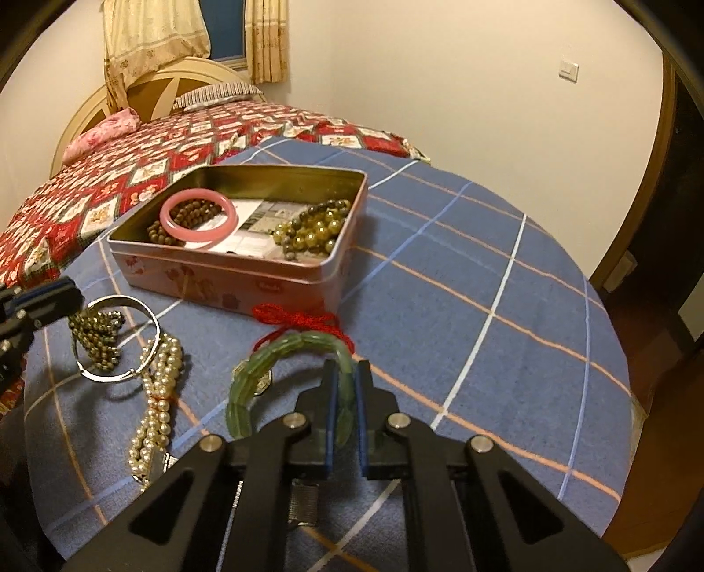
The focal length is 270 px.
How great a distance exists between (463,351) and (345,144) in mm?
466

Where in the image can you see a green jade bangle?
(264,361)

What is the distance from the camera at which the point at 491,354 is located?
15.5cm

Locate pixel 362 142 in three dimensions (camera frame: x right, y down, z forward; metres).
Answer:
(0.039, -0.324, 0.487)

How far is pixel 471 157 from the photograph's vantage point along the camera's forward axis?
46.48 inches

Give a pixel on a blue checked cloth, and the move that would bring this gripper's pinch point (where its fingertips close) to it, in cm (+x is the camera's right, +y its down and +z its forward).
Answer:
[484,286], offset (11.5, -4.7, 7.0)

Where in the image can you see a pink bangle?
(198, 220)

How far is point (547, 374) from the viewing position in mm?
140

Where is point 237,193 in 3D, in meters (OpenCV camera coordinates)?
(-0.123, -0.123, 0.279)

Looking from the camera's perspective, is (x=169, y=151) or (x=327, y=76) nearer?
(x=169, y=151)

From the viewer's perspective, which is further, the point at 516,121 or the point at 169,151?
the point at 516,121

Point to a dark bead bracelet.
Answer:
[99,337]

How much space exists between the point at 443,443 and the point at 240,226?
0.248 m

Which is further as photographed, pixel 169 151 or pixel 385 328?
pixel 169 151

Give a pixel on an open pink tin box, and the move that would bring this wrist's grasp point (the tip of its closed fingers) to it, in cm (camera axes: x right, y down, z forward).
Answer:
(229, 275), offset (-6.8, -5.1, 2.0)

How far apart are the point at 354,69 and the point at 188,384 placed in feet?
7.764

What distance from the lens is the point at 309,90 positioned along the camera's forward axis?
75.19 inches

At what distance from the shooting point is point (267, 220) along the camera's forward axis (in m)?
0.252

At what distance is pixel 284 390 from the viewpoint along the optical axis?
13.9 cm

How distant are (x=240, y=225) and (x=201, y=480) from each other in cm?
23.9

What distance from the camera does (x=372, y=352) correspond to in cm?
15.8

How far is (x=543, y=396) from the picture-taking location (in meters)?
0.129

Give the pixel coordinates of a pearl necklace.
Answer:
(159, 396)
